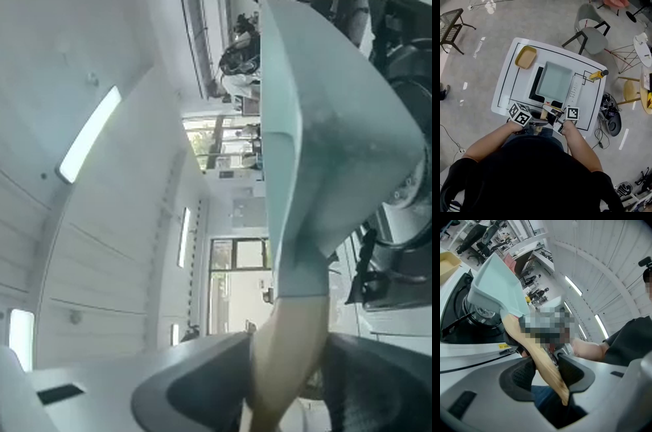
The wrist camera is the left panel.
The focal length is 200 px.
Let me check the distance from point (170, 162) to point (130, 328). Answer in meters.

It's about 3.1 m.

Point (238, 213) or point (170, 162): which one is farther away from the camera?

Point (238, 213) is further away.

I'm trying to tell which is farther from the camera, point (242, 316) or point (134, 126).

Point (242, 316) is farther.

closest to cam between point (253, 53) and point (130, 328)?

I'd say point (253, 53).

What's the depth of point (138, 184) in this frame, in meters?

The camera is 3.2 m from point (138, 184).

